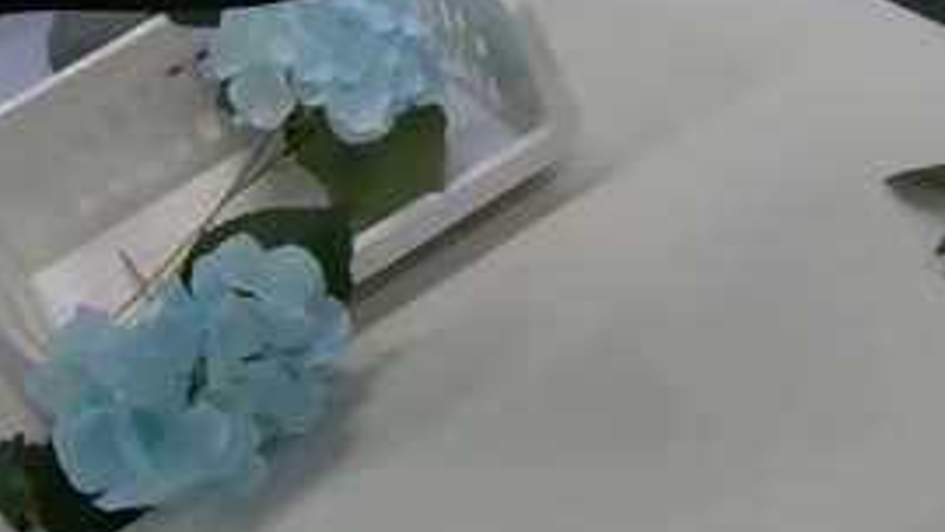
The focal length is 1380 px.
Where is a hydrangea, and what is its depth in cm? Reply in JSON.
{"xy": [358, 57], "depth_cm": 78.1}
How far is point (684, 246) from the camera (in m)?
0.783
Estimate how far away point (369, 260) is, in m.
0.812
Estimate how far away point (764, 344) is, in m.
0.706
